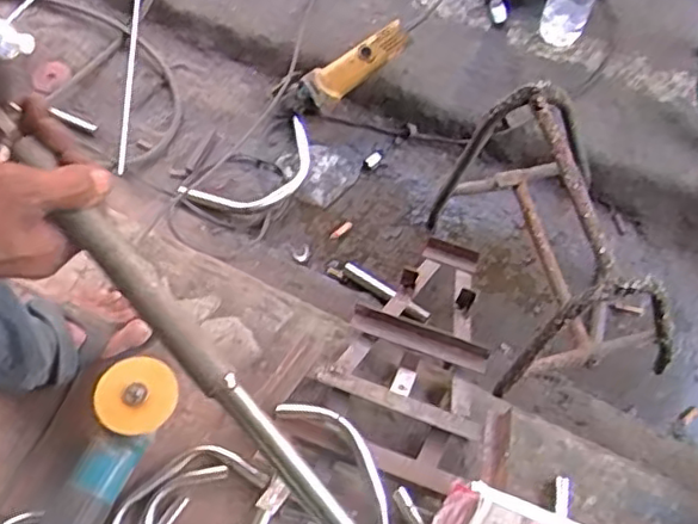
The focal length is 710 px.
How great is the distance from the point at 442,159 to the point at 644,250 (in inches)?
15.61

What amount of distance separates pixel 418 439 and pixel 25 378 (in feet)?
1.649

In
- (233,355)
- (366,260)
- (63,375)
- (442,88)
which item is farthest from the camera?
(442,88)

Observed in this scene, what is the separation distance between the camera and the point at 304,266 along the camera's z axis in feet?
3.952

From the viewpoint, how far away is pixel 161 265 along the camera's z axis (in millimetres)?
1051

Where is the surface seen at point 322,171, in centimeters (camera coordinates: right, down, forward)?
(-4.8, -16.6, 129.0)

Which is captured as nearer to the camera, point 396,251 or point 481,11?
point 396,251

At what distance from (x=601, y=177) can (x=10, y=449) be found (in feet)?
3.397

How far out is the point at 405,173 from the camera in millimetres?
1305

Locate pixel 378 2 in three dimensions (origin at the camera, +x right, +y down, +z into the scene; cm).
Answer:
(5.9, -51.4, 140.1)

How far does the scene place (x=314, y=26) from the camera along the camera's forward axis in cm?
138.9

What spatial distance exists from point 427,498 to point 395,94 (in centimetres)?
76.8

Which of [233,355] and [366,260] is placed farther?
[366,260]

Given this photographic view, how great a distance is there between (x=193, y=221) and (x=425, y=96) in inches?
19.11

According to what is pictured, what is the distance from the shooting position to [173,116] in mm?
1323

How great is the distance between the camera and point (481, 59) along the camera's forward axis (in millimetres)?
1352

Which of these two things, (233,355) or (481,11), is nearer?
(233,355)

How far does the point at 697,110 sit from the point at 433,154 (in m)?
0.482

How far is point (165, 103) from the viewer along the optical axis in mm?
1337

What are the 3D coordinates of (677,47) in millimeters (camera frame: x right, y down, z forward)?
(620, -406, 1333)

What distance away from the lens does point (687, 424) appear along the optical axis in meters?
1.098

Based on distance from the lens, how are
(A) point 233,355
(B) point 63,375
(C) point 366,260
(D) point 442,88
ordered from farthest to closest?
(D) point 442,88 → (C) point 366,260 → (A) point 233,355 → (B) point 63,375

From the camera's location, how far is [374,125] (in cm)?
133.5
